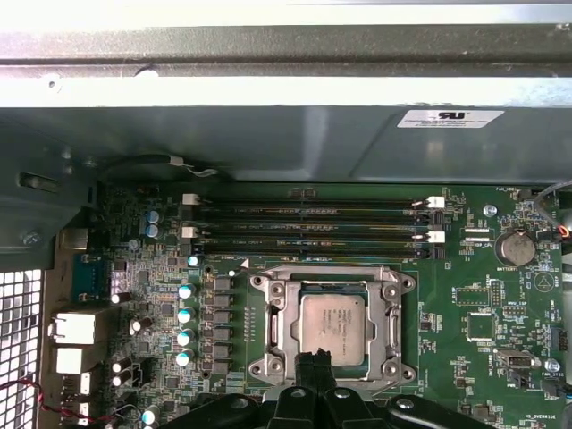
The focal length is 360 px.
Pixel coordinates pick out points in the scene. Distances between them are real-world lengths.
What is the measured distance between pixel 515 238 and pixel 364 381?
4.99 inches

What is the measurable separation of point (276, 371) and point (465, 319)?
121 millimetres

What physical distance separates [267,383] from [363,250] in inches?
4.02

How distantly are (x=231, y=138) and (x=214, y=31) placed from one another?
0.07 m

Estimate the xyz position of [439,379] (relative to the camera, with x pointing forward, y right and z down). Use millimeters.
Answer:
(216, 95, 98)

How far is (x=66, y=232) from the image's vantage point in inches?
8.12

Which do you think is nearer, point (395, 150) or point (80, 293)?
point (395, 150)

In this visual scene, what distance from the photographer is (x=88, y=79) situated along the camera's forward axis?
8.2 cm

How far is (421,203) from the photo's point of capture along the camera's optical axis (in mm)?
216

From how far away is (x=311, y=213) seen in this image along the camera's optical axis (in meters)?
0.23

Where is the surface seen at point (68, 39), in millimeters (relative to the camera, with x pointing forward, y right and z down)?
(82, -50, -42)

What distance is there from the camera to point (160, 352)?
0.738 ft

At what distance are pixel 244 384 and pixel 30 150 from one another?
0.17 m

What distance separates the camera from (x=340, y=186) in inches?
8.89

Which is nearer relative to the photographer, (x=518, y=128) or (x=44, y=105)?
(x=44, y=105)

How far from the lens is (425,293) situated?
0.22 m

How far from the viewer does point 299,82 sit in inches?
3.15

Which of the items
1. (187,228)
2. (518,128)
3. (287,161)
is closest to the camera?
(518,128)

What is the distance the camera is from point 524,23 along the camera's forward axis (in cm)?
7.7

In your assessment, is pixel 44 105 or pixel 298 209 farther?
pixel 298 209

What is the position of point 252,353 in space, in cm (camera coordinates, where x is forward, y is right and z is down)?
(22.2, -2.0, 8.4)

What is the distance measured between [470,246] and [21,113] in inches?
9.27

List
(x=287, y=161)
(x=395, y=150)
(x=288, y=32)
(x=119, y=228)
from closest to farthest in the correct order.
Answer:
1. (x=288, y=32)
2. (x=395, y=150)
3. (x=287, y=161)
4. (x=119, y=228)
